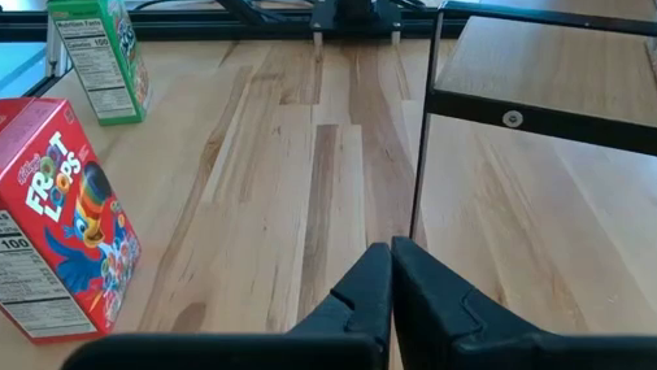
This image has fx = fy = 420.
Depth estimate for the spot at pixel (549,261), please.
28.1cm
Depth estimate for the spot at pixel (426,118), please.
18.2cm
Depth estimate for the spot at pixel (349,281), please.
7.8cm
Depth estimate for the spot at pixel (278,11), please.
62.2cm
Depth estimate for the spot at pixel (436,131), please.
40.7cm
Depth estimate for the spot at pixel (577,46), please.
20.1cm
